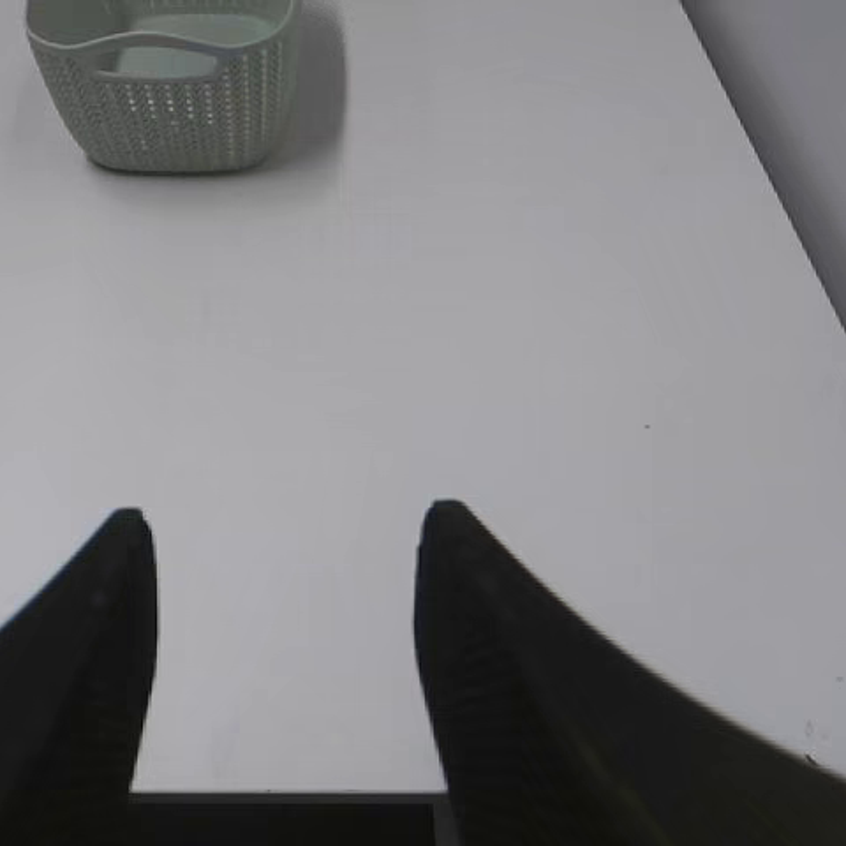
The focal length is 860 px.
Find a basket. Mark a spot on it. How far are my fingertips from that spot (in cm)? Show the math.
Where the fingertips would meet: at (291, 572), depth ≈ 12.1 cm
Basket: at (164, 87), depth ≈ 45.7 cm
Ahead = object depth − fingertip depth = 45.7 − 12.1 = 33.6 cm
Right of the fingertips ≈ -7.0 cm
Down from the fingertips ≈ -18.5 cm
Total distance = √(ahead² + right² + down²) = √(33.6² + (-7.0)² + (-18.5)²) = 39.0 cm
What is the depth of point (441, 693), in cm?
10.8
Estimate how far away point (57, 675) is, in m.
0.078
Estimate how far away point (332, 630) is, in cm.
33.3
